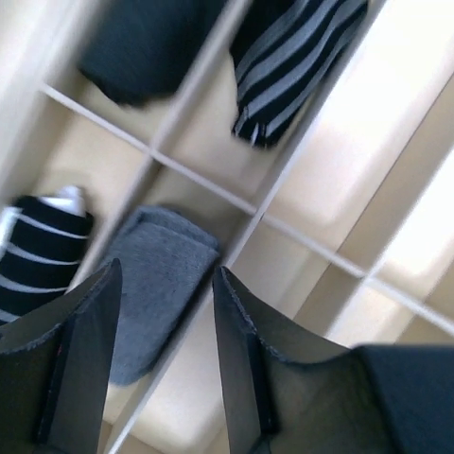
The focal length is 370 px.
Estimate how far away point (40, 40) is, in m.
0.17
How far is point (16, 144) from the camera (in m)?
0.18
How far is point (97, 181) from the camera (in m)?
0.22
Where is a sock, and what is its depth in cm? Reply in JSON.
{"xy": [289, 42], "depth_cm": 17.2}
